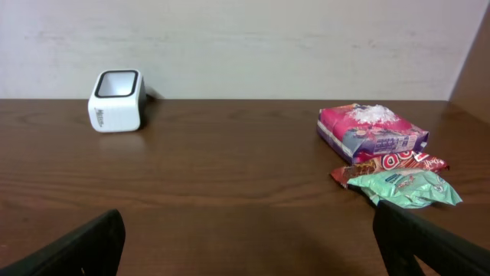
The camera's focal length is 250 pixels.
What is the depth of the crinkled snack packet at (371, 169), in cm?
37.2
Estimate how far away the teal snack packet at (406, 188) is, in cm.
29.9
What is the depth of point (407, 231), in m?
0.07
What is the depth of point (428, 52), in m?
0.58
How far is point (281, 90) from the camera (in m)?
0.61
